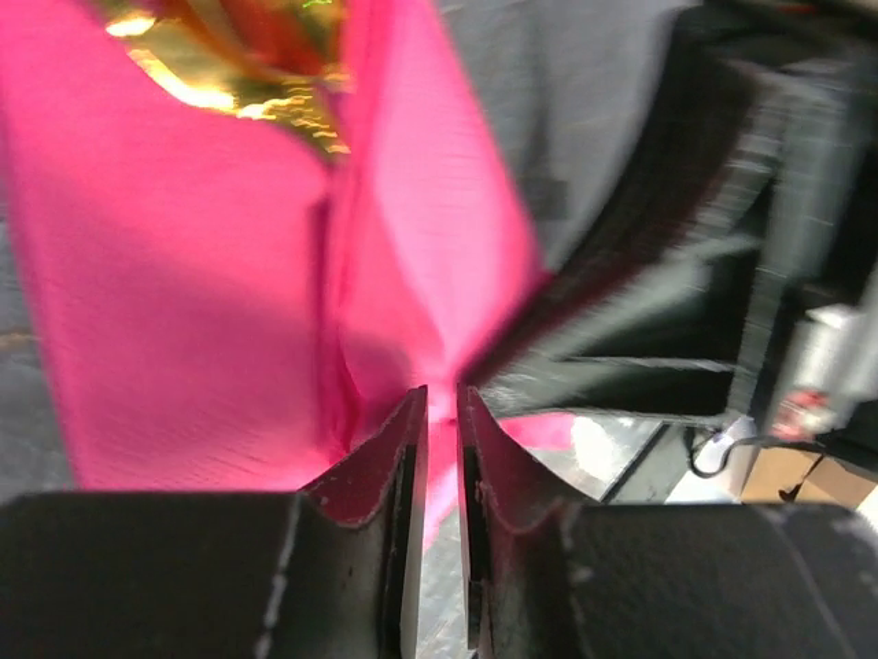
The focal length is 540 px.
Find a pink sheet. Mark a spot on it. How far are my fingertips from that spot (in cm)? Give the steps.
Where the fingertips would meet: pixel (440, 399), depth ≈ 14.9 cm
Pink sheet: pixel (242, 301), depth ≈ 10.9 cm
Forward = object depth − fingertip depth = 10.9 − 14.9 = -4.0 cm
Right of the fingertips ≈ -4.0 cm
Down from the fingertips ≈ -2.5 cm
Total distance = √(forward² + right² + down²) = √((-4.0)² + (-4.0)² + (-2.5)²) = 6.2 cm
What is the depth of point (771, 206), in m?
0.11
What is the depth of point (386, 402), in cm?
14.8
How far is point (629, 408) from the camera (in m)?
0.16
